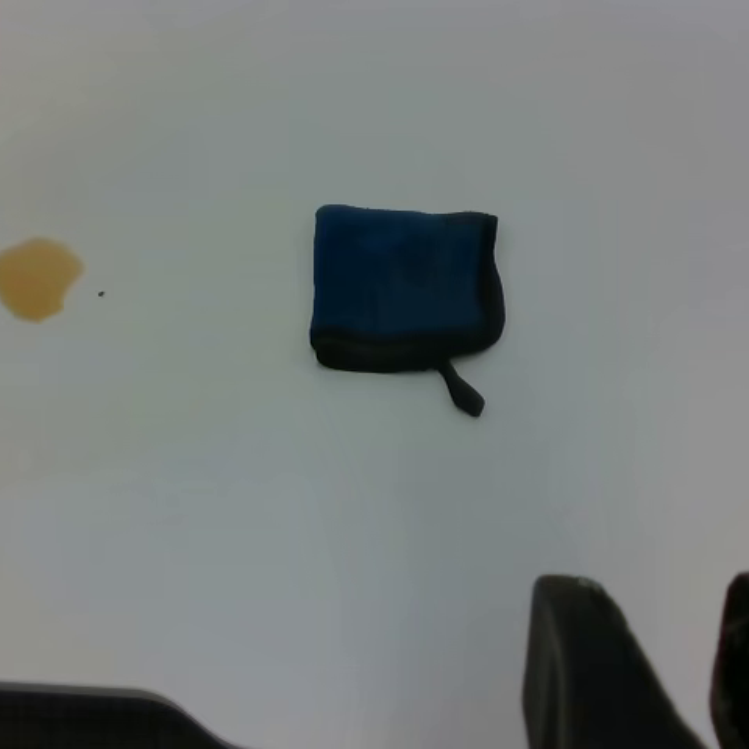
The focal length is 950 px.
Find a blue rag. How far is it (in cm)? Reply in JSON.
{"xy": [406, 291], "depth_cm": 56.8}
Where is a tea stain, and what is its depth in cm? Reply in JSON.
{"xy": [35, 276], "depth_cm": 61.5}
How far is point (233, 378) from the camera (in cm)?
56.4
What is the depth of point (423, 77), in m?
0.69
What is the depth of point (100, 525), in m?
0.52
